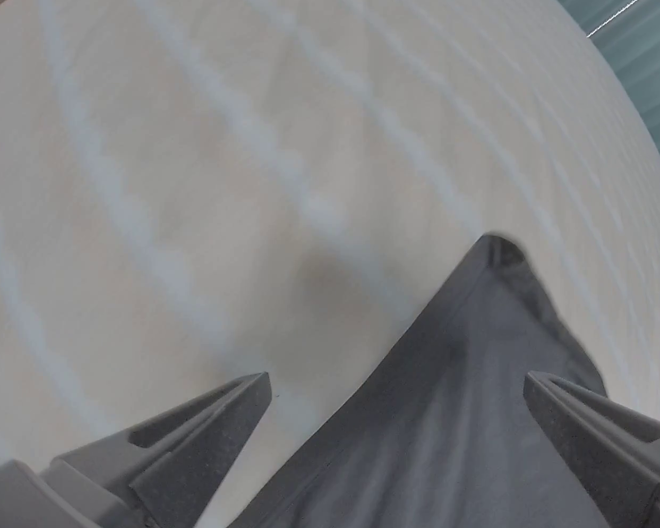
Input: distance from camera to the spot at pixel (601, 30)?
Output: 50.9 cm
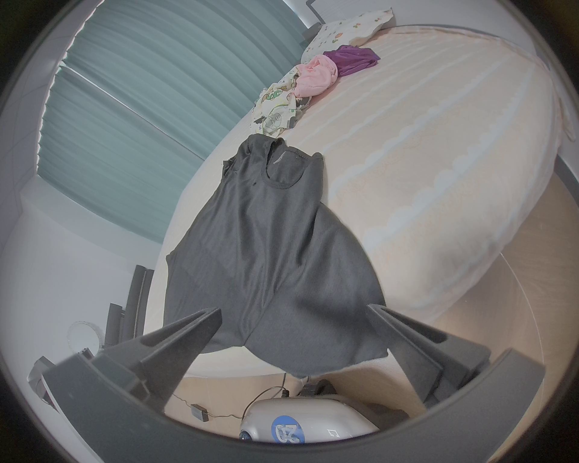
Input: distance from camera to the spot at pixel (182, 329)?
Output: 5.8 cm
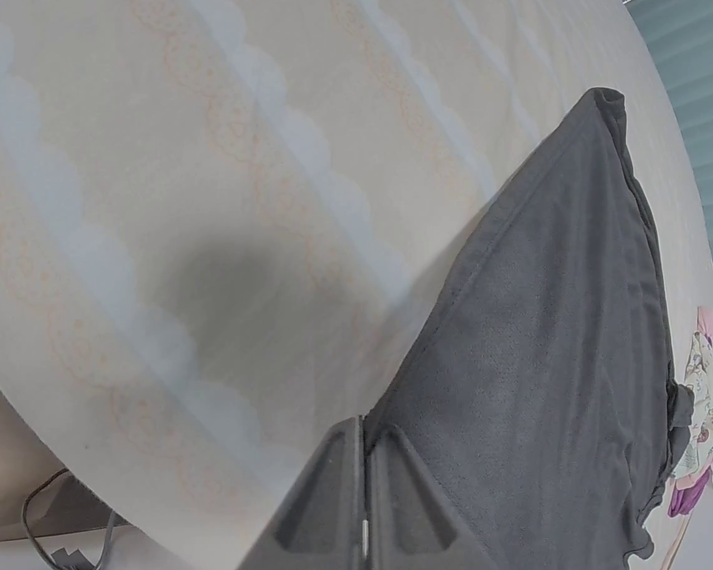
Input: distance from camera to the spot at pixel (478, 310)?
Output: 13.7 cm
